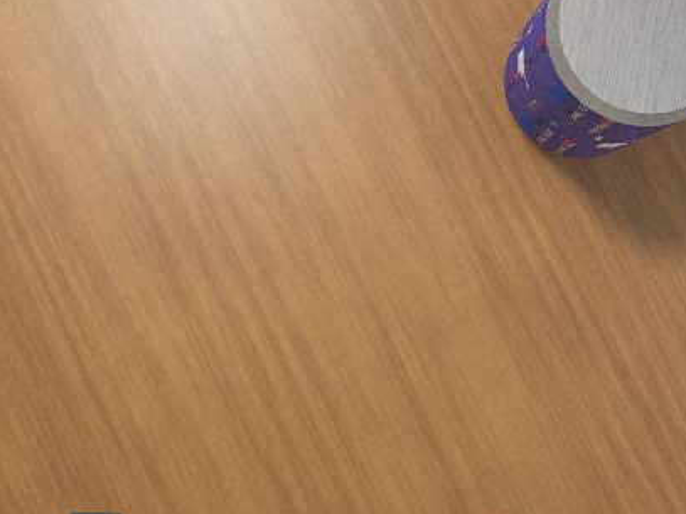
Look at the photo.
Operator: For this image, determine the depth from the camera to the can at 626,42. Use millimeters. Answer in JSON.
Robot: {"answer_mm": 329}
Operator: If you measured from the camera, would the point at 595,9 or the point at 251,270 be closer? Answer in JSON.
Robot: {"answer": "point at 595,9"}
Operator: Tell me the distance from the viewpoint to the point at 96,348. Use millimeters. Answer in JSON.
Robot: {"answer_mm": 443}
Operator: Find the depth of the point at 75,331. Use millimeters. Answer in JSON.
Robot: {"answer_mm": 444}
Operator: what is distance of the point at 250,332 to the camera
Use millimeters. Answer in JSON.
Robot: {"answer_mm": 442}
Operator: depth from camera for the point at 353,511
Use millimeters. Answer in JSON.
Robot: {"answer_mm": 440}
